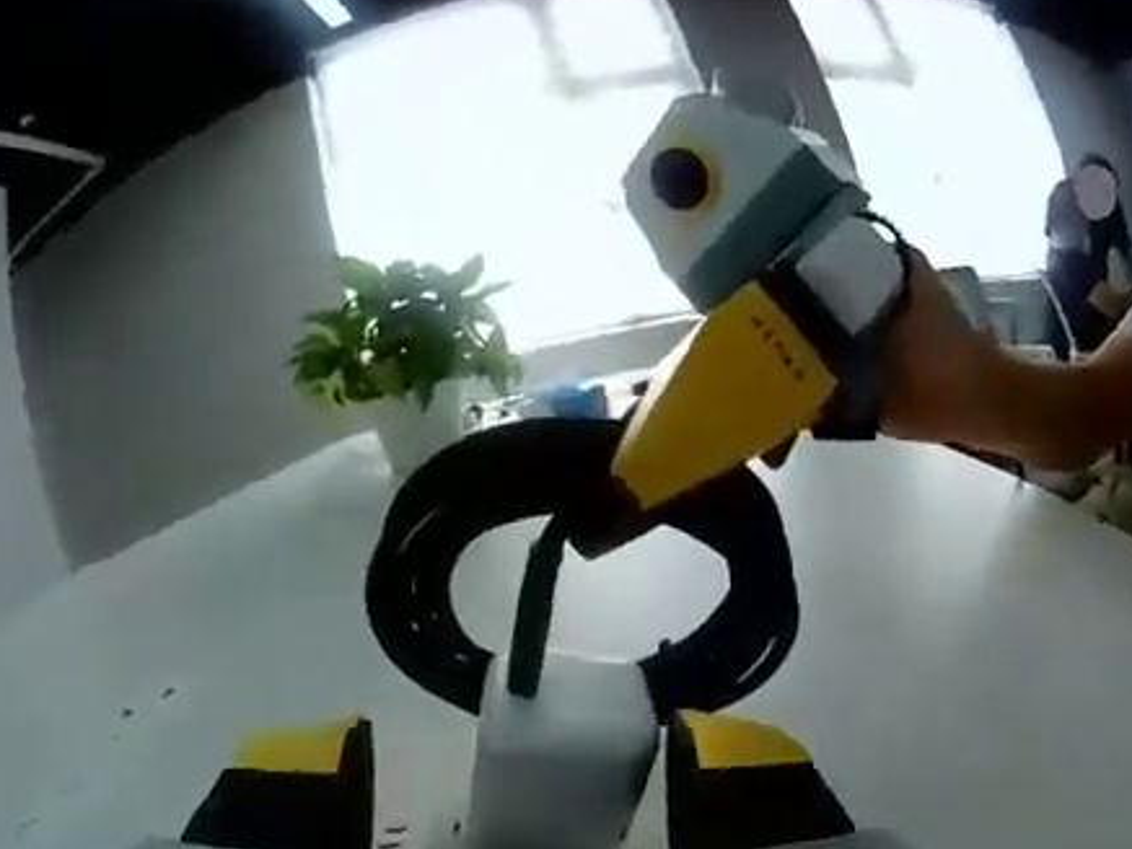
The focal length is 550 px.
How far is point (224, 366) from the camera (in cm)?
217.7
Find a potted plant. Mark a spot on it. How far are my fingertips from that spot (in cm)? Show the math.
Where the fingertips would meet: at (498, 680), depth ~ 12.4 cm
Potted plant: at (410, 332), depth ~ 76.8 cm
Ahead = object depth - fingertip depth = 76.8 - 12.4 = 64.4 cm
Right of the fingertips ~ -14.1 cm
Down from the fingertips ~ -24.9 cm
Distance = sqrt(ahead**2 + right**2 + down**2) = sqrt(64.4**2 + (-14.1)**2 + (-24.9)**2) = 70.5 cm
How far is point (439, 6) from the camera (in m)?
1.789
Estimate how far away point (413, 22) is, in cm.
183.3
